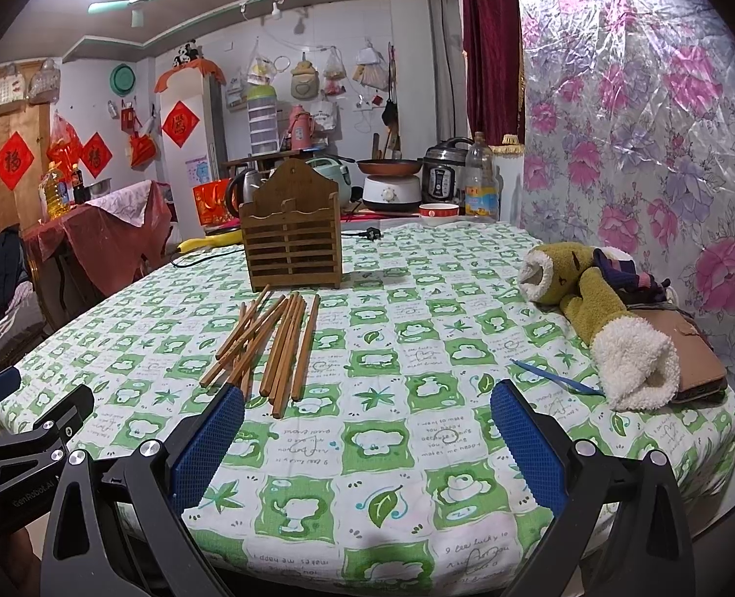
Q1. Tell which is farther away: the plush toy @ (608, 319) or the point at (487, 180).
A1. the point at (487, 180)

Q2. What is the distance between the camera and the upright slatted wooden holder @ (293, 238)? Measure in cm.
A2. 42.4 cm

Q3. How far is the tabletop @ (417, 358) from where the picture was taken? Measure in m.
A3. 0.269 m

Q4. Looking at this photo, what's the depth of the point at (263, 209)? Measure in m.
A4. 0.459 m

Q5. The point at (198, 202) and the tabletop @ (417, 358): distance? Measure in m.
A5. 2.357 m

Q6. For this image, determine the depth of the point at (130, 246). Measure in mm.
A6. 1440 mm

